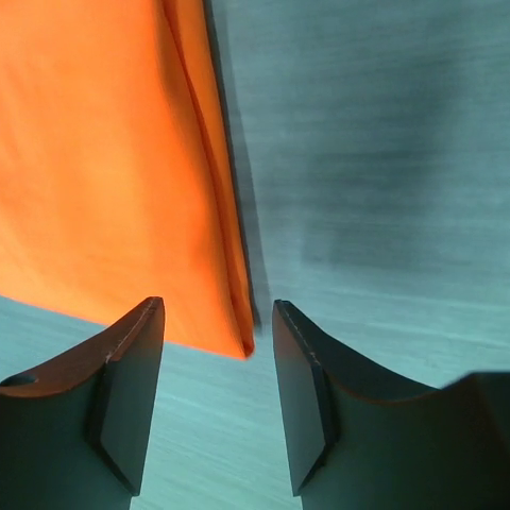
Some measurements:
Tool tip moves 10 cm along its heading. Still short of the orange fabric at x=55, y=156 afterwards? no
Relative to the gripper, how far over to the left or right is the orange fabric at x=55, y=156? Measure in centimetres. Estimate: 7.0 cm left.
